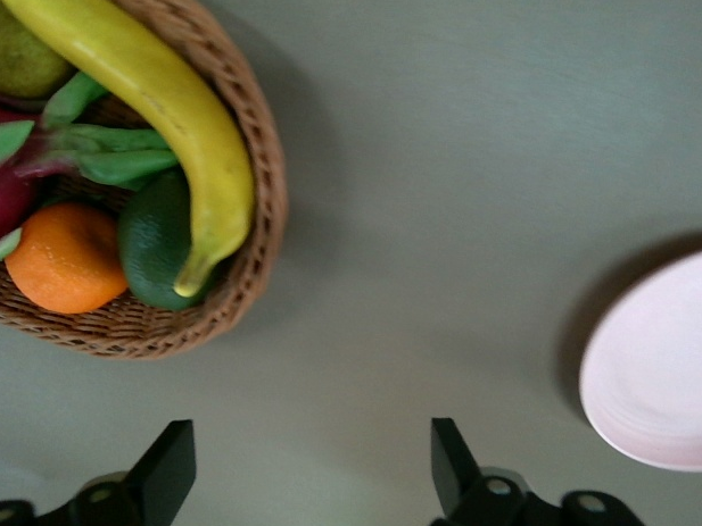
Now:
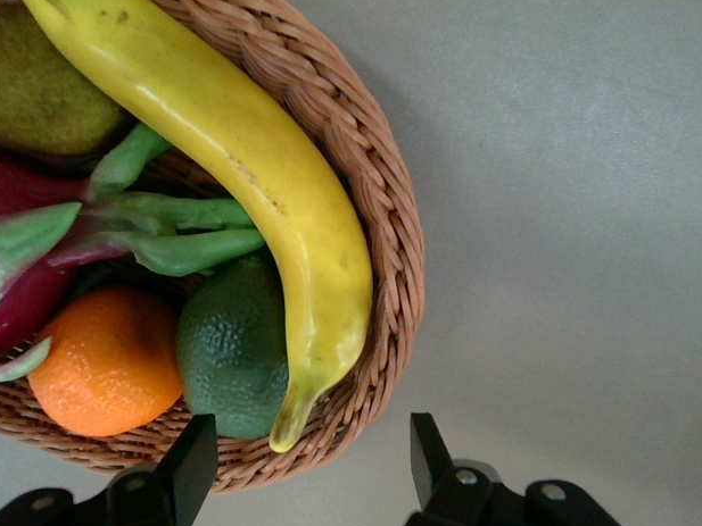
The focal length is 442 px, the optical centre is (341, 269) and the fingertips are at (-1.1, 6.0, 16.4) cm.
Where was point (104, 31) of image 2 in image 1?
[46, 1]
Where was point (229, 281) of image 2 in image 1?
[152, 188]
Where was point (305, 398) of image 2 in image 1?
[201, 260]
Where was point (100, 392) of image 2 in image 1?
[61, 272]
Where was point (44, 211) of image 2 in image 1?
[7, 125]
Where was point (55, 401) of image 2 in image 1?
[27, 281]
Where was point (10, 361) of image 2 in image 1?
out of view
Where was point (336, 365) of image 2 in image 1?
[224, 239]
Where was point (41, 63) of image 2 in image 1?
[2, 26]
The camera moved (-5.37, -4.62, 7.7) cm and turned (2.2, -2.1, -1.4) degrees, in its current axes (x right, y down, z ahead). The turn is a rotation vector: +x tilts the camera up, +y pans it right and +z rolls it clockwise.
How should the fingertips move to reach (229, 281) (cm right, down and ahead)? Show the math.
Same point in image 1: (152, 188)
Lens distortion: small
Corrected for the turn = (152, 188) rotated by (-2.2, 2.1, 1.4) degrees = (174, 202)
Parallax in y = 202 - 281 = -79 px
Pixels from centre = 202 - 269 = -67 px
Depth = (focal length × move down - pixels from centre × move ahead) / parallax = (442 × (-4.62) - (-67) × 7.7) / (-79) = (-2042.04 - (-515.9)) / (-79) = -1526.14 / (-79) = 19.3 cm
Right of the camera = (x - centre x) × depth / focal length = (229 - 341) × 19.3 / 442 = -4.9 cm
Down from the camera = (y - centre y) × depth / focal length = (281 - 269) × 19.3 / 442 = 0.5 cm
From the fingertips = (right, down, depth) - fingertips = (-4.9, 0.5, 19.3) - (-1.1, 6.0, 16.4) = (-3.8, -5.5, 2.9) cm
Would closing now pinch that exact spot? no
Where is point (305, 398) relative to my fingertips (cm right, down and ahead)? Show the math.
Same point in image 1: (201, 260)
Lens distortion: small
Corrected for the turn = (201, 260) rotated by (-2.2, 2.1, 1.4) degrees = (219, 274)
Parallax in y = 274 - 398 = -124 px
Pixels from centre = 274 - 269 = 5 px
Depth = (focal length × move down - pixels from centre × move ahead) / parallax = (442 × (-4.62) - 5 × 7.7) / (-124) = (-2042.04 - 38.5) / (-124) = -2080.54 / (-124) = 16.8 cm
Right of the camera = (x - centre x) × depth / focal length = (305 - 341) × 16.8 / 442 = -1.4 cm
Down from the camera = (y - centre y) × depth / focal length = (398 - 269) × 16.8 / 442 = 4.9 cm
From the fingertips = (right, down, depth) - fingertips = (-1.4, 4.9, 16.8) - (-1.1, 6.0, 16.4) = (-0.3, -1.1, 0.4) cm
Would closing now pinch that exact spot? maybe
